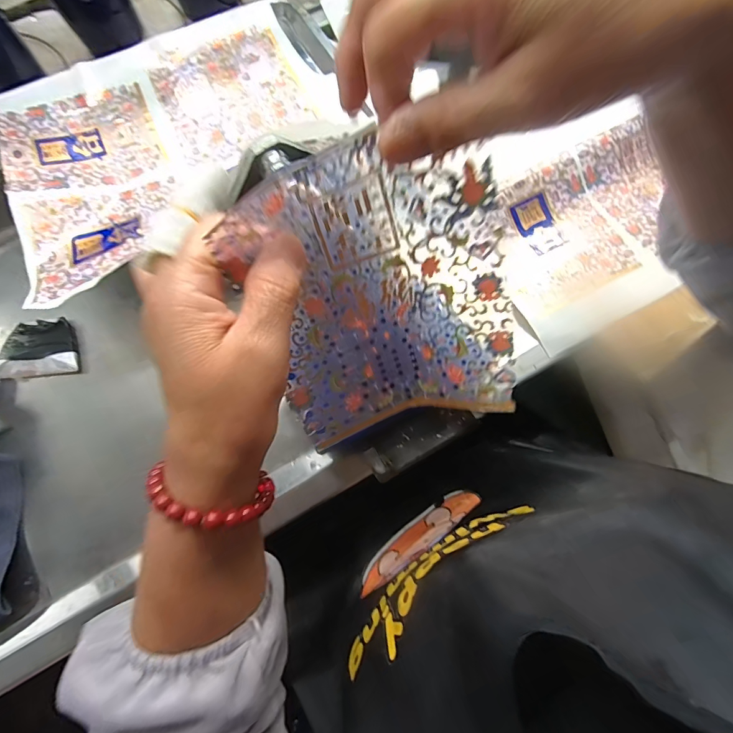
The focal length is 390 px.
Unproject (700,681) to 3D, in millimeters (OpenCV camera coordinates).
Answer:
(100, 94, 116)

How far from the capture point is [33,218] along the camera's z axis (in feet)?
1.147

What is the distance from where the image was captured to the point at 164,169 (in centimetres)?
39.6

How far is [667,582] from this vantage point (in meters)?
0.151

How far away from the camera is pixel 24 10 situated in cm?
48.6

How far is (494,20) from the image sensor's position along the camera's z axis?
0.124m

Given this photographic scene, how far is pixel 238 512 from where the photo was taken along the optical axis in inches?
6.65

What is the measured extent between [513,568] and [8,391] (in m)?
0.476

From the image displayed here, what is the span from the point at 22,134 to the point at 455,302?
496 mm

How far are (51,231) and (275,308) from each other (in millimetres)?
335

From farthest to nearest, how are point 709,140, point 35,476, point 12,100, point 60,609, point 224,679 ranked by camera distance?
point 12,100, point 35,476, point 60,609, point 224,679, point 709,140

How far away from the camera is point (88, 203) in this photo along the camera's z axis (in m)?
0.373

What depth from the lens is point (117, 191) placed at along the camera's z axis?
38.6cm

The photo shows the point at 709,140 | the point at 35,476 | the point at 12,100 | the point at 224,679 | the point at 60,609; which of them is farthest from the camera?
the point at 12,100

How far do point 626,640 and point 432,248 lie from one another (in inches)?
6.75

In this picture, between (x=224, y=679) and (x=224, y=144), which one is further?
(x=224, y=144)

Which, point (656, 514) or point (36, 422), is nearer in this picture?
point (656, 514)

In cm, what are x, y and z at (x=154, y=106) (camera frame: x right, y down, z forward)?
(-23.0, -28.3, 41.9)

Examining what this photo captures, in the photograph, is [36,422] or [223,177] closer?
[223,177]

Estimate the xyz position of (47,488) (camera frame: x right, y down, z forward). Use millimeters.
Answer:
(-304, 116, 369)

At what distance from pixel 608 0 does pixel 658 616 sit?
0.662ft

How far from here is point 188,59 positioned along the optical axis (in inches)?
17.03

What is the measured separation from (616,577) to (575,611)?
2.7 centimetres
